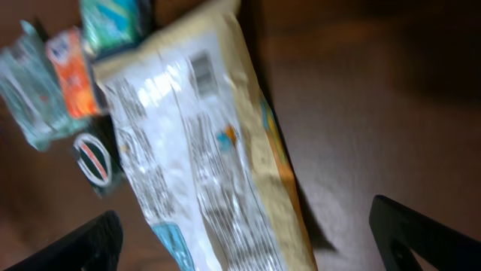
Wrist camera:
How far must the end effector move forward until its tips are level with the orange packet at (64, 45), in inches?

~5.9in

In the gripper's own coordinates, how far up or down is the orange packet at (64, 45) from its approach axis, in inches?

2.1in up

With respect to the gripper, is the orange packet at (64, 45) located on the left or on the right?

Left

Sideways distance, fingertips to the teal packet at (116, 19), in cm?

8.9cm to the left

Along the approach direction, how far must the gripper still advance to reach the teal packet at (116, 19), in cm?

~12.1cm

